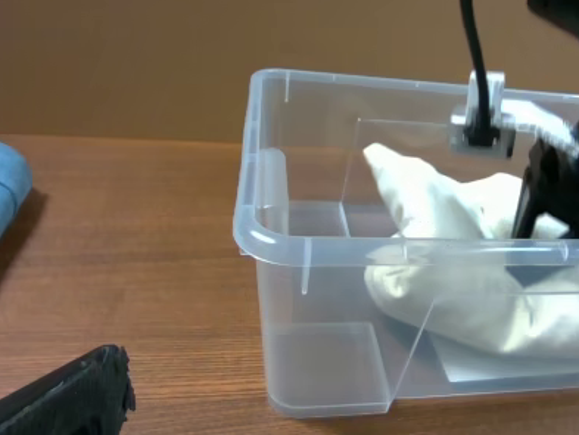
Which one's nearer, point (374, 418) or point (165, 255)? point (374, 418)
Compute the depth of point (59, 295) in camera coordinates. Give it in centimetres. 37.0 centimetres
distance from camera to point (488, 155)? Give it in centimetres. 27.9 centimetres
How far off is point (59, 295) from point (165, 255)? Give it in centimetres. 8.0 centimetres
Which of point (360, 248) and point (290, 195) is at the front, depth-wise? point (360, 248)
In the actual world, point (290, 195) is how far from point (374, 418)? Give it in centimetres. 26.1 centimetres
